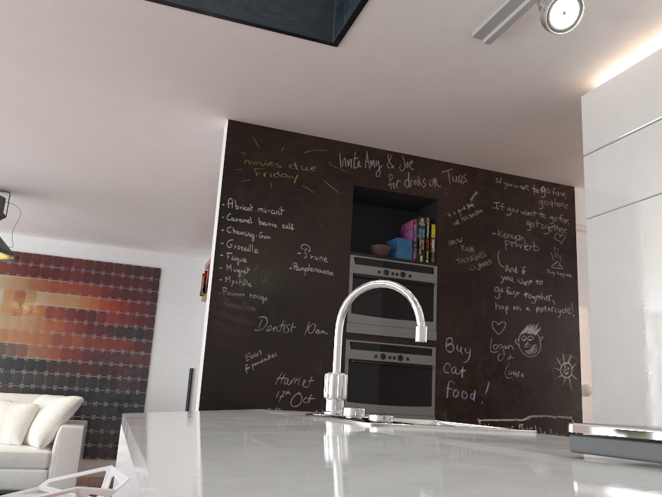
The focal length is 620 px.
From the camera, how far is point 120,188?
16.4 ft

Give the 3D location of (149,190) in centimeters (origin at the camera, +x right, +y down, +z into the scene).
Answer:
(-147, -47, 501)

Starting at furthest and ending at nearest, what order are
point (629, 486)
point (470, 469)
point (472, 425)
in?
point (472, 425), point (470, 469), point (629, 486)

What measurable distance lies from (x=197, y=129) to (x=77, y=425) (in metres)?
3.11

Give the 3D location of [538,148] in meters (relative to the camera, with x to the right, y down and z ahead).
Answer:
(1.26, -0.61, 3.77)

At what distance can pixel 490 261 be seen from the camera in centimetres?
402

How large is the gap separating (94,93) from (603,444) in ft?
10.8

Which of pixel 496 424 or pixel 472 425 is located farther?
pixel 496 424

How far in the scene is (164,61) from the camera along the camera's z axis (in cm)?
302

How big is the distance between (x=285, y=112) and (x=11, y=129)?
184cm

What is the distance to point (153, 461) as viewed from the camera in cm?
73

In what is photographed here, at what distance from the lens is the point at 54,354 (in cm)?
666

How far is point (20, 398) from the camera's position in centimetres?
584

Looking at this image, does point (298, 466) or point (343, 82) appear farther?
point (343, 82)

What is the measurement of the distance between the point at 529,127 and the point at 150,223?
3818mm

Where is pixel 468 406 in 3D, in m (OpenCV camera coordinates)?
(0.83, 0.96, 3.75)

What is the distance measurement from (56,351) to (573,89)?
230 inches

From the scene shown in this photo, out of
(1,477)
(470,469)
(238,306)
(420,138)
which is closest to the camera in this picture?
(470,469)

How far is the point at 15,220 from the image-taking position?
6.17 m

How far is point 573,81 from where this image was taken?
299cm

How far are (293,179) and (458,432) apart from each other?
255cm

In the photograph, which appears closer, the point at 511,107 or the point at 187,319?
the point at 511,107

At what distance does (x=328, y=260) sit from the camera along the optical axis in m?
3.64
